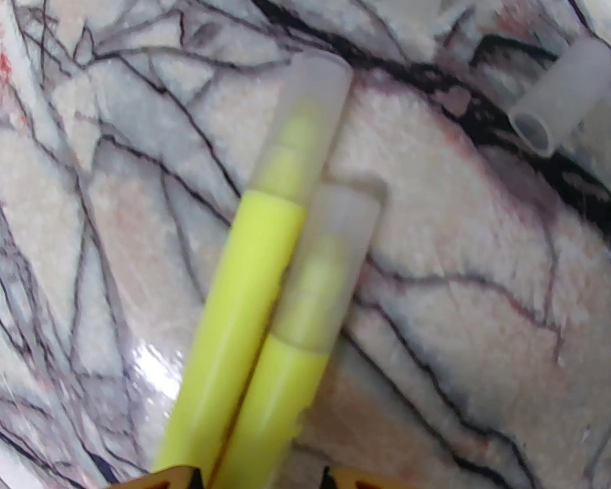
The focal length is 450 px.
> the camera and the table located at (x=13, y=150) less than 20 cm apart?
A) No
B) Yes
B) Yes
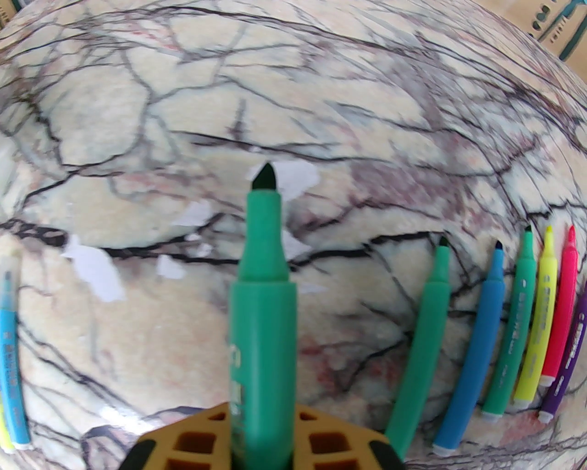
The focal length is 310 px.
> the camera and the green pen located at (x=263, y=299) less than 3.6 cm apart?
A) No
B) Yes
A) No
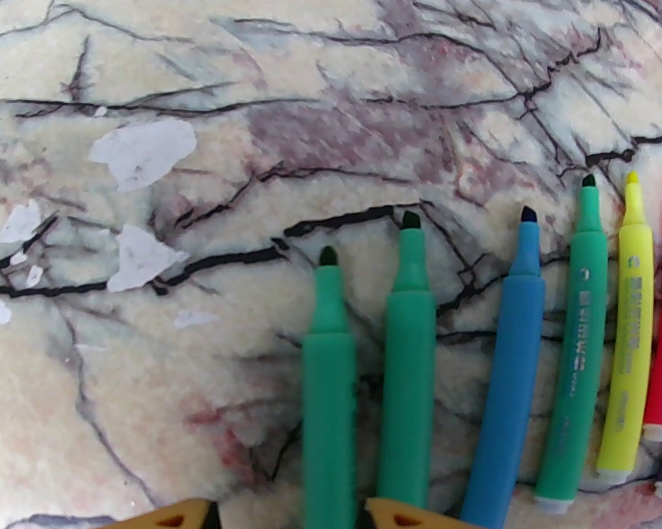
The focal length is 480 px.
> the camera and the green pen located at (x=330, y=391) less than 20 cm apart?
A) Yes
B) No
A) Yes
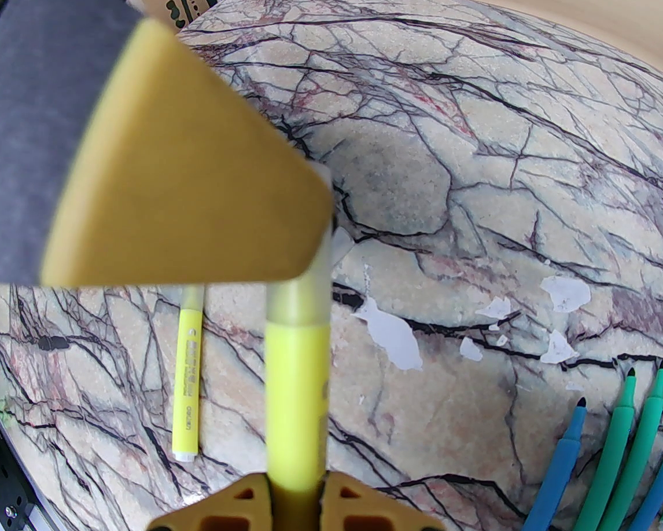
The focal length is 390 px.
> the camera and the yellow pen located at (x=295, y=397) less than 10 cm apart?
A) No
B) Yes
B) Yes
